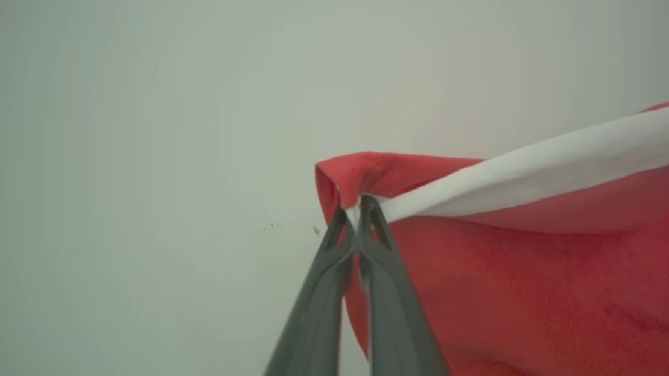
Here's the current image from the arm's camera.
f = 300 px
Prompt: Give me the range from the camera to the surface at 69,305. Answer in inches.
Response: 8.4 in

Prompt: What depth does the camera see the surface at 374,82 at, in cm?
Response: 24.8 cm

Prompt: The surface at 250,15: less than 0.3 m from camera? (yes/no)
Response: yes

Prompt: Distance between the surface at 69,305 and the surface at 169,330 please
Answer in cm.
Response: 7.2 cm

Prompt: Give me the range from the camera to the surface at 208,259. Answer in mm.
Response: 234 mm

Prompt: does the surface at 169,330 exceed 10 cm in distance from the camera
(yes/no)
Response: yes

